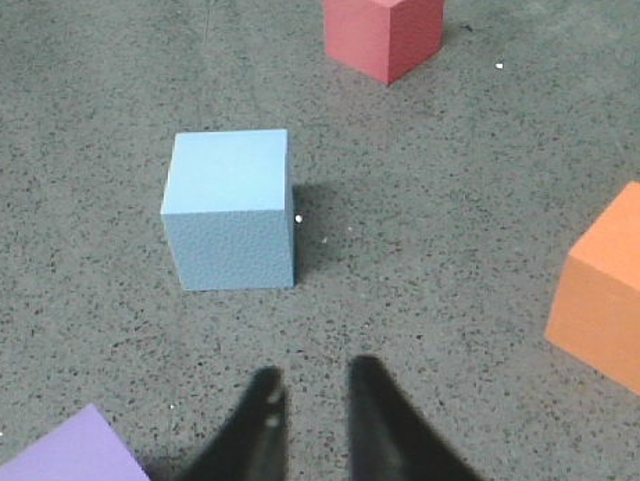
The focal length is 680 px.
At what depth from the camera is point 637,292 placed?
0.277 meters

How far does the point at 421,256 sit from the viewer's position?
0.377m

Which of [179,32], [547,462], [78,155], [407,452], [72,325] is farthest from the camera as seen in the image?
[179,32]

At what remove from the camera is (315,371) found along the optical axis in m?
0.330

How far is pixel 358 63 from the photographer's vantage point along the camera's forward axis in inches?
19.42

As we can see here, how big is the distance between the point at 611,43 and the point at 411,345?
0.311m

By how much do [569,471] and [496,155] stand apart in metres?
0.205

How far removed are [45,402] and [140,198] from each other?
0.459ft

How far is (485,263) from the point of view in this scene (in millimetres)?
372

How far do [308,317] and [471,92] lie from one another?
0.219 m

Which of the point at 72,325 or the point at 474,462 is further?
the point at 72,325

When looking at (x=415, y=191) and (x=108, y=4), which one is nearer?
(x=415, y=191)

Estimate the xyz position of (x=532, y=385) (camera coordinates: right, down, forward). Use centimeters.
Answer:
(9.8, 6.7, 32.0)

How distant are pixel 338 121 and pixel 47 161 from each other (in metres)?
0.192

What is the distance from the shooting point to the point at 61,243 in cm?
39.5

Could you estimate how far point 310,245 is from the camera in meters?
0.386

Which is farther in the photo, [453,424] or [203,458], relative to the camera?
[453,424]

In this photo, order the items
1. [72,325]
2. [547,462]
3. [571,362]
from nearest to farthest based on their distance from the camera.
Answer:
[547,462] → [571,362] → [72,325]

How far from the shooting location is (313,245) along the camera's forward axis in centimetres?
38.6

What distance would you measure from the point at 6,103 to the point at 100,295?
207mm

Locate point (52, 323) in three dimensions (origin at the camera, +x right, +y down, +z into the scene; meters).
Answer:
(-0.139, 0.043, 0.356)

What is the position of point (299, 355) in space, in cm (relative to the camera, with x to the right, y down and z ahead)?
(-1.0, 5.6, 33.7)

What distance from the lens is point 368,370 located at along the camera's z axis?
0.110 m
